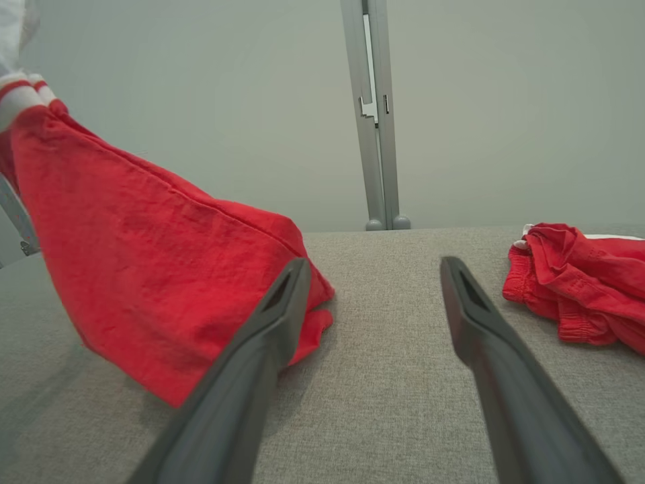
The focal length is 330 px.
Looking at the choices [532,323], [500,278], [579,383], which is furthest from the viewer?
[500,278]

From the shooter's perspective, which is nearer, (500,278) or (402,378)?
(402,378)

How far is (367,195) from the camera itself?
687mm

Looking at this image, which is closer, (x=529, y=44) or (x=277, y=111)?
(x=529, y=44)

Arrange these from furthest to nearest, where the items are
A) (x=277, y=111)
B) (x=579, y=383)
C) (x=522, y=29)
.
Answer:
1. (x=277, y=111)
2. (x=522, y=29)
3. (x=579, y=383)

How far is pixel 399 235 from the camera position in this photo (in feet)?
1.337

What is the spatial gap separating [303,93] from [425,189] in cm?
29.7

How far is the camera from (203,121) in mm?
672

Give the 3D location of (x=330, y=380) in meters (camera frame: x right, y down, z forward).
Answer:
(0.006, 0.094, 0.227)

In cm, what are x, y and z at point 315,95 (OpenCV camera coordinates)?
(-1.2, -26.7, 60.6)

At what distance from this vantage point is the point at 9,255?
871 mm

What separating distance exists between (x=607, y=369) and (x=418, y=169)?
498mm

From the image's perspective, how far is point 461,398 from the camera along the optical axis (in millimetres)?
198

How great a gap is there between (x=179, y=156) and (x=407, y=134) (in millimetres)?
471

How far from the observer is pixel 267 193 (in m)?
0.724

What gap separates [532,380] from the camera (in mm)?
63

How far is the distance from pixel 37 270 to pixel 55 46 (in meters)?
0.466

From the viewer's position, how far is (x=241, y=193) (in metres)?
0.737

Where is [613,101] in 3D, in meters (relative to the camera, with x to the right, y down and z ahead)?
(0.495, -0.241, 0.494)

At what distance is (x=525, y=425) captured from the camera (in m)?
0.056

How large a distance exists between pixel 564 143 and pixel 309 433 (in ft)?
2.100

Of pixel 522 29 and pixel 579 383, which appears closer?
pixel 579 383
